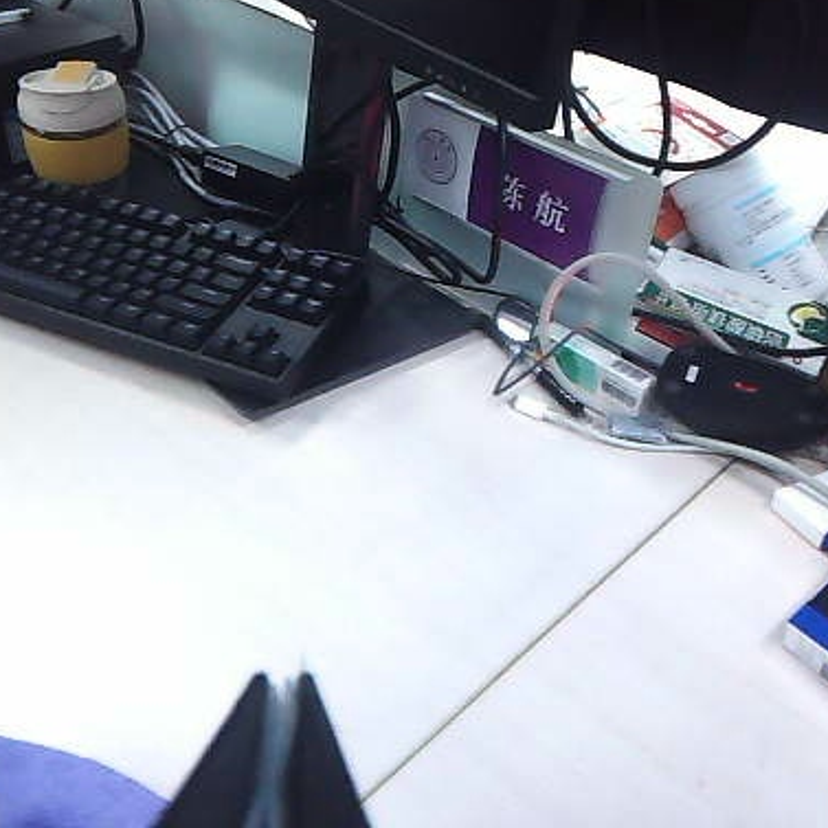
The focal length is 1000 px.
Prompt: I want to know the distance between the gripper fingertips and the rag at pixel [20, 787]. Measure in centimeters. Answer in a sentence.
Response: The separation between the fingertips and the rag at pixel [20, 787] measures 36.6 centimeters.

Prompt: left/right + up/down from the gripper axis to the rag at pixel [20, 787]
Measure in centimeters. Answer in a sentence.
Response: The in-plane displacement from the gripper axis to the rag at pixel [20, 787] amounts to 13.5 centimeters left and 29.3 centimeters down.

